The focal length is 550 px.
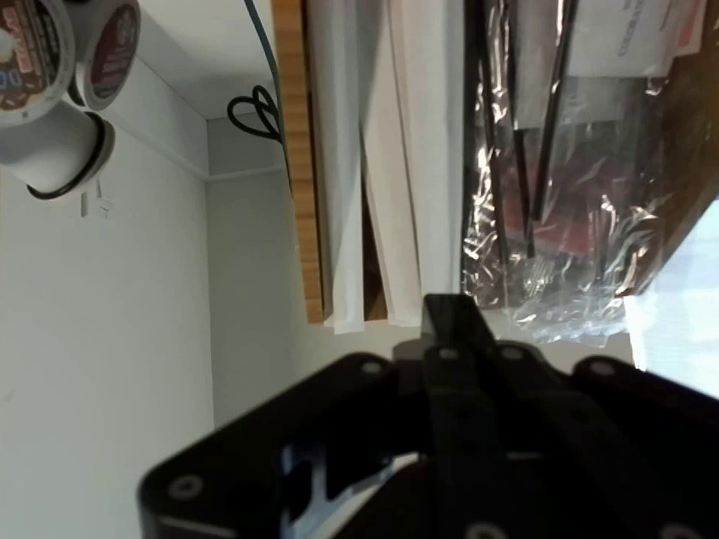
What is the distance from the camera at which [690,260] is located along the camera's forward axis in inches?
33.60

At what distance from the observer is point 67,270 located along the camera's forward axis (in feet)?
1.96

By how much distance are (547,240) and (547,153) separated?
1.58 inches

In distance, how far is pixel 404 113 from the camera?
19.9 cm

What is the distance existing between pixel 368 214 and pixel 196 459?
0.15 meters

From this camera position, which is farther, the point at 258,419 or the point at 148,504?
the point at 258,419

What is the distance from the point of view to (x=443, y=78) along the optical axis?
0.19 metres

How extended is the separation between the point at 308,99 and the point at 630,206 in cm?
14.8

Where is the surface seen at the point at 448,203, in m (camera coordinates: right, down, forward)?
(0.036, -0.027, 0.224)

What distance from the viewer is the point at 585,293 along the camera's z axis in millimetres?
257

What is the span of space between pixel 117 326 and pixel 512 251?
1.849 ft

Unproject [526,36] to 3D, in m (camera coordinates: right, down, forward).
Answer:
(0.060, -0.084, 0.200)

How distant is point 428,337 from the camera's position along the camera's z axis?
14.7cm

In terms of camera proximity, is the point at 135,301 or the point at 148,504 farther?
the point at 135,301

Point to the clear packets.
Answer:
(583, 173)

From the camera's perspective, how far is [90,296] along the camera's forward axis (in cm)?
62.9

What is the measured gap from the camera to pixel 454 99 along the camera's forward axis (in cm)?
19.5

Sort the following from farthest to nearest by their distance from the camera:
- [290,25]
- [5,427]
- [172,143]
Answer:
[172,143], [5,427], [290,25]
